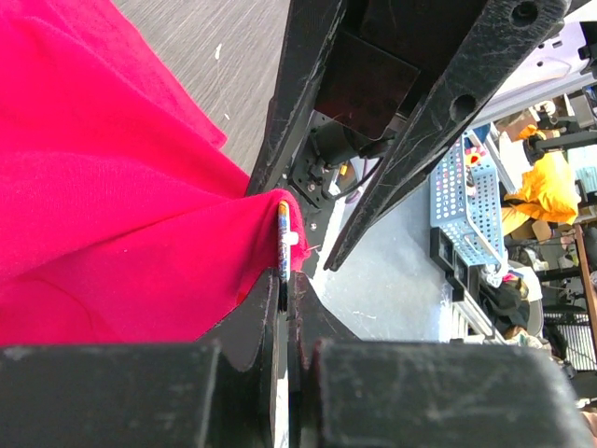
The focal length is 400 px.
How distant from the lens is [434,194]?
2.938 feet

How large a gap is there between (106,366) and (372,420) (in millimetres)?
22

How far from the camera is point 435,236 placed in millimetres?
851

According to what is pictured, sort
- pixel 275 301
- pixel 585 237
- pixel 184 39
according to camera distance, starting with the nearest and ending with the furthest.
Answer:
1. pixel 275 301
2. pixel 184 39
3. pixel 585 237

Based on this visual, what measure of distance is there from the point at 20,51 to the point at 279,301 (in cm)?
29.1

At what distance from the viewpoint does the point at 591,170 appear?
13.805 ft

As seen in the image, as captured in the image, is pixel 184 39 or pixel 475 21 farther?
pixel 184 39

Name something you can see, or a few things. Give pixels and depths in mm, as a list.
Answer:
- thin brooch [284,241]: 145 mm

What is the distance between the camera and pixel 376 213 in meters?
0.16

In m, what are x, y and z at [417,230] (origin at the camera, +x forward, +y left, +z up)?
(0.817, -0.239, -0.012)

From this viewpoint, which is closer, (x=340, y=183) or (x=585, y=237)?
(x=340, y=183)

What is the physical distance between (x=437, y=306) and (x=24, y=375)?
0.84 m

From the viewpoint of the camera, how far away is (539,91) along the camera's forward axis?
0.76 metres

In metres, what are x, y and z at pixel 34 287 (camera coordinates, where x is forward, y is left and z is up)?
(0.260, 0.174, -0.042)

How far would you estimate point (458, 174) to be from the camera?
2.892 ft

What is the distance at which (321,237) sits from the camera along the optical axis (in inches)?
22.18

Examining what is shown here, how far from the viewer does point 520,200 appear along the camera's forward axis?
1823 millimetres

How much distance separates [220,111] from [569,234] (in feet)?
14.07
